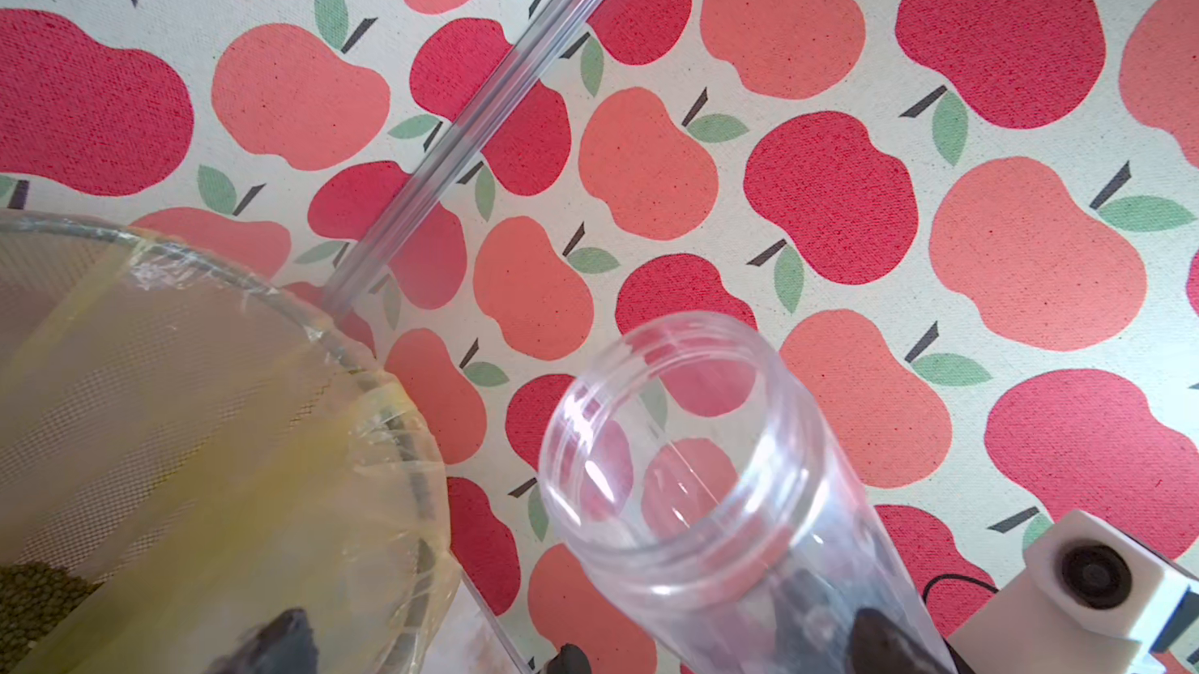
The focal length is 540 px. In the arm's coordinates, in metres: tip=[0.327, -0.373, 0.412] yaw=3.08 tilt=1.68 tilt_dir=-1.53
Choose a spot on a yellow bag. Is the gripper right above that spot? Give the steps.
Yellow bag: pixel (87, 405)
Where the gripper would land: (583, 633)
Offset right in the picture ≈ -0.155 m
Offset up in the picture ≈ 0.184 m
Picture right, in the arm's axes = (cos(yaw), sin(yaw)) = (cos(3.08), sin(3.08)) = (-0.998, 0.062)
Picture up, in the arm's axes = (-sin(yaw), cos(yaw)) = (-0.062, -0.998)
Move = offset right × picture right + offset up × picture up = -0.155 × (-0.998, 0.062) + 0.184 × (-0.062, -0.998) = (0.143, -0.193) m
New position = tip + move = (0.327, -0.373) + (0.143, -0.193) = (0.470, -0.566) m
Length of the move = √(0.143² + (-0.193)²) = 0.240 m
Lined up (within 0.02 m)? 0.240 ≥ 0.02, so no
